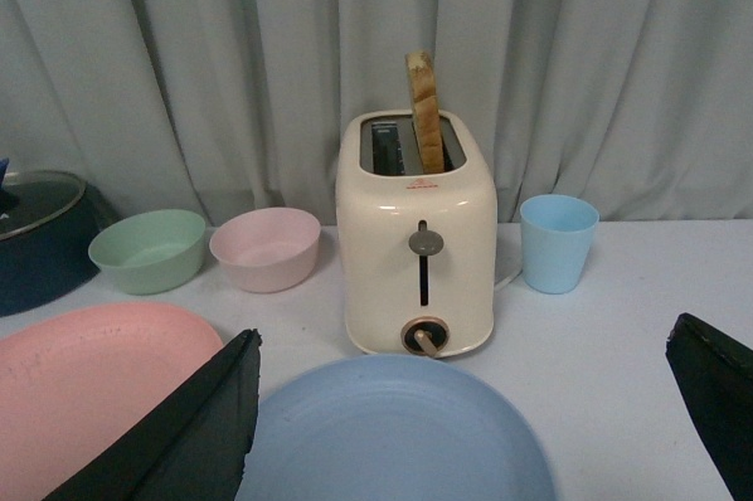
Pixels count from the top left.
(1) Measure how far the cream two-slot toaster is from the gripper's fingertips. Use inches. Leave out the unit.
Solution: 10.5
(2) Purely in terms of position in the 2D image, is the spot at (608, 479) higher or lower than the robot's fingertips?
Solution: lower
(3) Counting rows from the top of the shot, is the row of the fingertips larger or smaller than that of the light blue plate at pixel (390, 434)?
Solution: smaller
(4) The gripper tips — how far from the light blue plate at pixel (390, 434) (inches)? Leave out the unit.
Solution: 12.2
